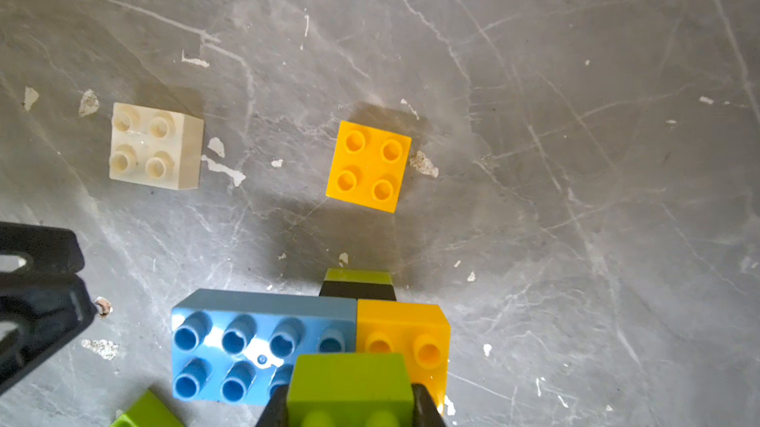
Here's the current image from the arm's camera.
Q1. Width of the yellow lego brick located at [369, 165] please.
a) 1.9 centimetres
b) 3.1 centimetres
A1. b) 3.1 centimetres

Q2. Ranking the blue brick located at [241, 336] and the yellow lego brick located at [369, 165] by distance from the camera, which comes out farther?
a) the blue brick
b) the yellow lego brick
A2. b) the yellow lego brick

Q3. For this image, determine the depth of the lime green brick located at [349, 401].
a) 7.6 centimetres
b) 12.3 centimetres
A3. a) 7.6 centimetres

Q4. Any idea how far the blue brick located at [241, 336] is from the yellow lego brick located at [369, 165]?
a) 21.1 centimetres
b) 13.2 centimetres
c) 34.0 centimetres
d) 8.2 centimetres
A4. d) 8.2 centimetres

